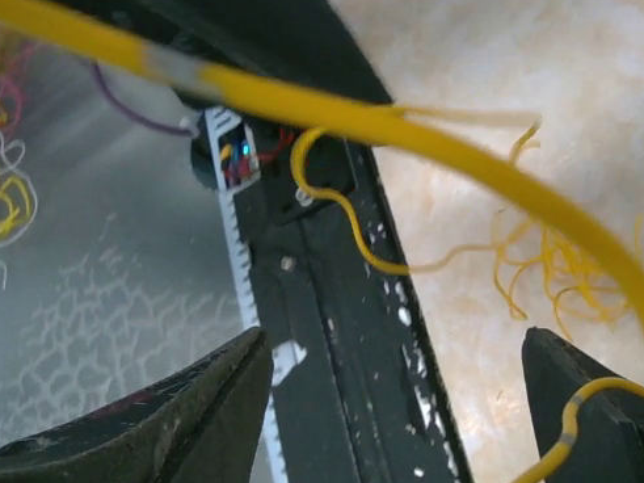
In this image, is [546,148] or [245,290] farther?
[245,290]

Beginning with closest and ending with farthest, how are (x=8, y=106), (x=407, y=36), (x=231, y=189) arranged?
1. (x=407, y=36)
2. (x=231, y=189)
3. (x=8, y=106)

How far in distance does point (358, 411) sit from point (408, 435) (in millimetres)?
37

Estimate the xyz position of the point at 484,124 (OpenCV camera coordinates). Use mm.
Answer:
(106, -77, 360)

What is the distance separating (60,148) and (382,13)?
365mm

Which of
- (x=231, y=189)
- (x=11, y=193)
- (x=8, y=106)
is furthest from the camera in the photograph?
(x=8, y=106)

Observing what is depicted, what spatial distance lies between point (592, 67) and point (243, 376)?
30.2cm

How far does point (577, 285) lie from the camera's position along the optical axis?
0.303 meters

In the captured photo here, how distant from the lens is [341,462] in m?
0.357

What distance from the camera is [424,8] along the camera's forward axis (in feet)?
1.341

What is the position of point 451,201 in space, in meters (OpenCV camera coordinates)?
(0.084, -0.026, 0.361)

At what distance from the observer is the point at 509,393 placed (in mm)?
311

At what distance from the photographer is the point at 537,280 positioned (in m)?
0.317

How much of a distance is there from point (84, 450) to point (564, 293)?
0.285 m

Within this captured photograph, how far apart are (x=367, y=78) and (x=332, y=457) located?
0.281 meters

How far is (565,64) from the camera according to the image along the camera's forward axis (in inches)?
13.23

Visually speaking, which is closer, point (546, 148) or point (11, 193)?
point (546, 148)

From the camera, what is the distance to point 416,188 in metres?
0.379

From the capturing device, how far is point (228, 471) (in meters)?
0.115

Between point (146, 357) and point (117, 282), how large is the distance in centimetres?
7.9

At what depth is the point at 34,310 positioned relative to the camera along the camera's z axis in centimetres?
57.8

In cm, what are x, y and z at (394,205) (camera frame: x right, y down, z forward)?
(5.0, -2.5, 38.5)

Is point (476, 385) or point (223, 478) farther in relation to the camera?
point (476, 385)
